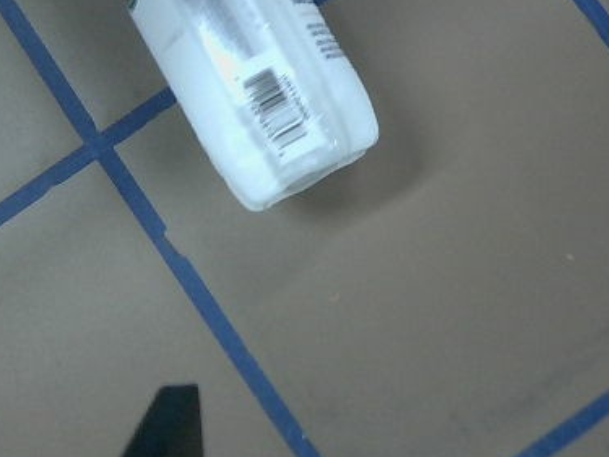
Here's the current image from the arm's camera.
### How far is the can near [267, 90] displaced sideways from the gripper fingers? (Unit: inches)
From here, 2 in left.

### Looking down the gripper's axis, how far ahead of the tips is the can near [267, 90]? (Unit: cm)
15 cm more.

